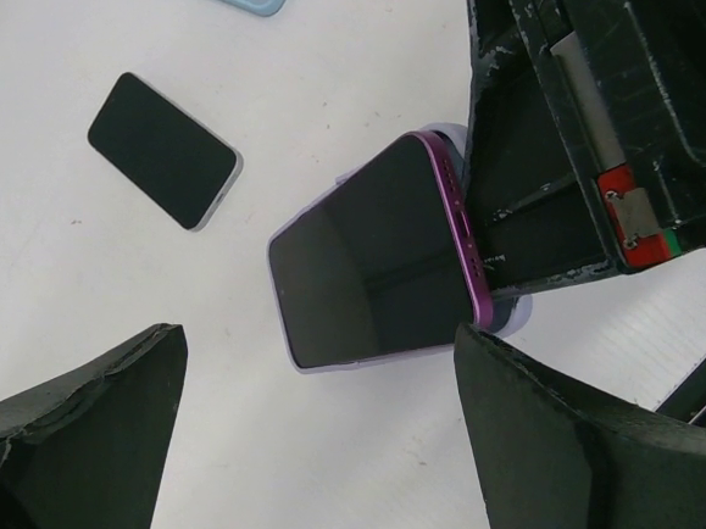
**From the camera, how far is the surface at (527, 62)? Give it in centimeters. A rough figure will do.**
About 14 cm

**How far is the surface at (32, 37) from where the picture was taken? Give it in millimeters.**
About 489 mm

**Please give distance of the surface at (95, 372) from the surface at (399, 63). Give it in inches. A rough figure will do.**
About 12 in

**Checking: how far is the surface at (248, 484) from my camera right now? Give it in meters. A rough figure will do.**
About 0.36 m

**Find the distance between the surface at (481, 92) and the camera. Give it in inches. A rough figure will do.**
About 6 in

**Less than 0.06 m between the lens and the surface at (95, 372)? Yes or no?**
No

